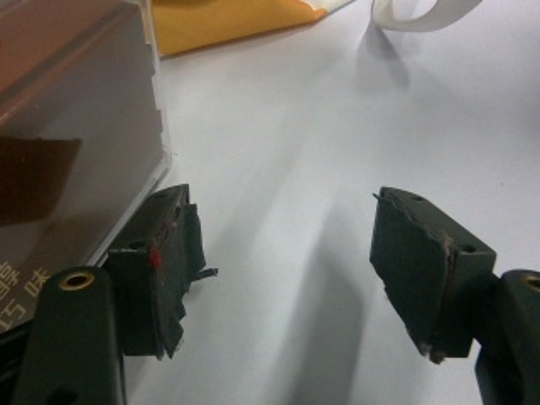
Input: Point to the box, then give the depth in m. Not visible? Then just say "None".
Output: (10, 169), 0.066m
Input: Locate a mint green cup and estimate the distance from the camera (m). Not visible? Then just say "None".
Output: None
